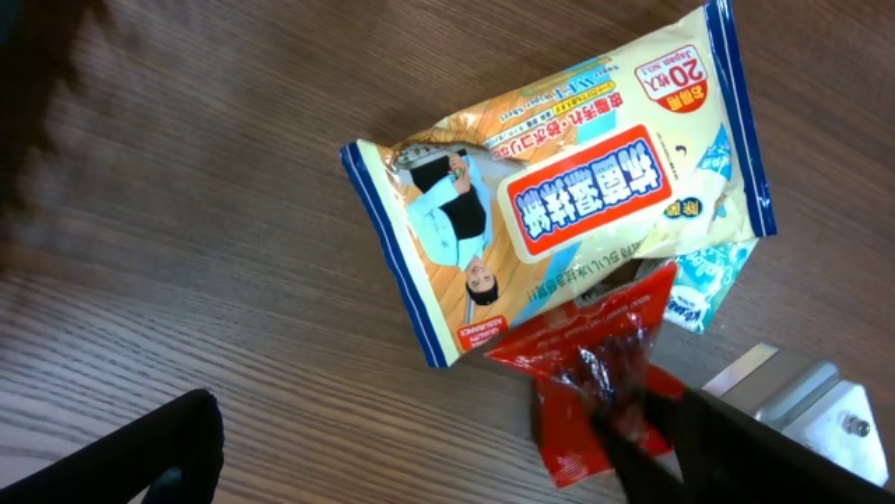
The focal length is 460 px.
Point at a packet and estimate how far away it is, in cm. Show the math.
Pixel: (592, 172)
Edge pixels: (387, 259), (750, 114)
Span in pixels = √((750 − 387)² + (259 − 114)²) = 391 px
Physical span ≈ 21.7 cm
Distance = focal length × physical span ÷ span in pixels = 460 × 21.7 ÷ 391 = 25.5 cm
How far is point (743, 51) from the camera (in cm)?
27.8
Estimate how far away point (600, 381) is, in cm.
24.0
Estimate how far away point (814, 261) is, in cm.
32.2
